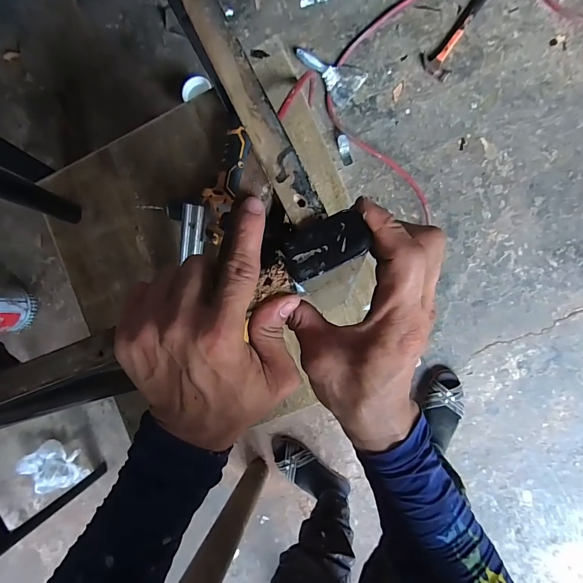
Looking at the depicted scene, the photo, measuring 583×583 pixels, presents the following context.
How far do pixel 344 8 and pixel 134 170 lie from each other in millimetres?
907

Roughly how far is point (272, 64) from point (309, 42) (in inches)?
24.88

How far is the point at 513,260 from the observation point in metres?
1.083

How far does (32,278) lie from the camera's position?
48.81 inches

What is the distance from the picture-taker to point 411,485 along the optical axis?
0.250 m

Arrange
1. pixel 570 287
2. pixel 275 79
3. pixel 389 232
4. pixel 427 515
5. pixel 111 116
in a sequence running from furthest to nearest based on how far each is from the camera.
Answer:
pixel 111 116 > pixel 570 287 > pixel 275 79 > pixel 427 515 > pixel 389 232

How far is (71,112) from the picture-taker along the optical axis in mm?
1281

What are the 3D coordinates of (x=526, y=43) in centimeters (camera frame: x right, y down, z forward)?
(66.7, -70.3, 111.2)

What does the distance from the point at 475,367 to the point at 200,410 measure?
1043 mm

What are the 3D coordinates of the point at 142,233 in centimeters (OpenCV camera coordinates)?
(-28.7, -10.8, 69.0)

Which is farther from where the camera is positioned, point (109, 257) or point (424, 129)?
point (424, 129)

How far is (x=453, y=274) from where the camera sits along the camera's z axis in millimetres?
1099

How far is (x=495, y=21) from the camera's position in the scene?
3.693 ft

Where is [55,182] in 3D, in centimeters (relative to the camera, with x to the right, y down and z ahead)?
(-47.2, -21.6, 71.7)

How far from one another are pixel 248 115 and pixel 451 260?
0.994 meters

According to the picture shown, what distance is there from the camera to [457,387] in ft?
3.455

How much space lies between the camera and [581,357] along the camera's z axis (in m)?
1.048

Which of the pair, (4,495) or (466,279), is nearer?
(466,279)

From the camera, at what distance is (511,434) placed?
3.497ft

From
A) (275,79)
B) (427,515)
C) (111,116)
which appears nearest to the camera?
(427,515)

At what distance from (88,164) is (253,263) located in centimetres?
65.6

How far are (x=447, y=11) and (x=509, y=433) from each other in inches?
49.09

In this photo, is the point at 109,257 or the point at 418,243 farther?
the point at 109,257
